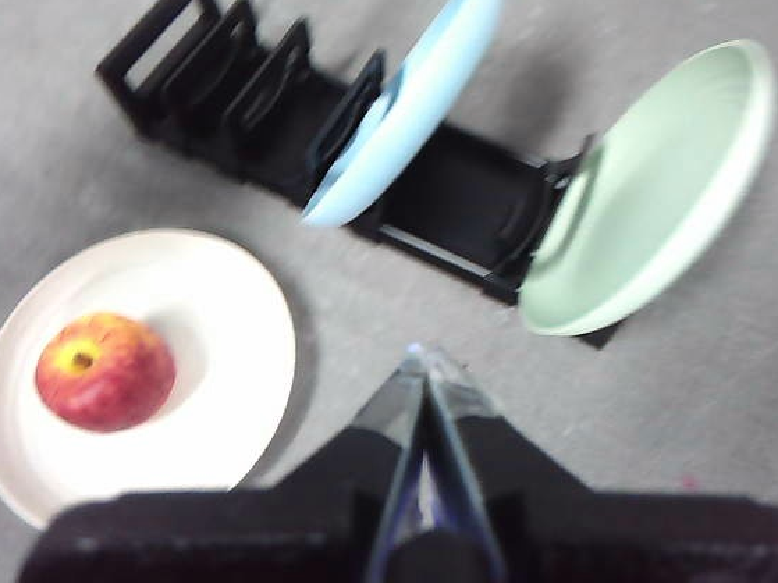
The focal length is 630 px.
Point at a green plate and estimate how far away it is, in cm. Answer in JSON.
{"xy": [653, 194], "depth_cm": 37.7}
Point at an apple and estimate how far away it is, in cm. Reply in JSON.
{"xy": [105, 373], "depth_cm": 36.0}
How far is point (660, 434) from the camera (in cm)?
41.1
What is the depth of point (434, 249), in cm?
44.8
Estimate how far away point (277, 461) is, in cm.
40.7
